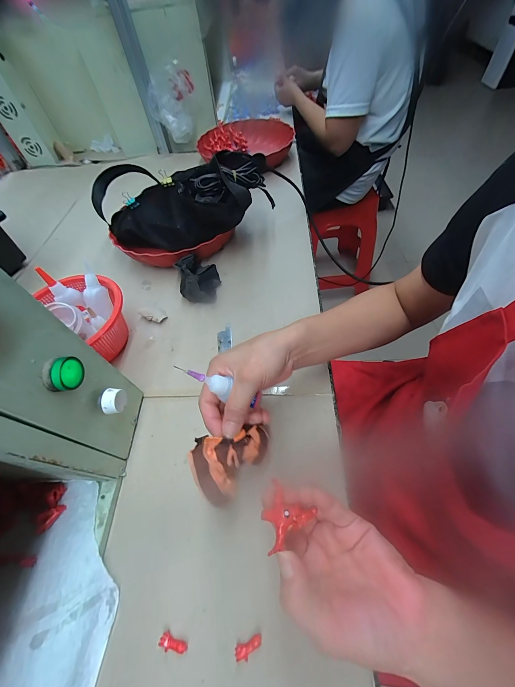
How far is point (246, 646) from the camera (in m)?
0.220
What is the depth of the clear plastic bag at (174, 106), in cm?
71.8
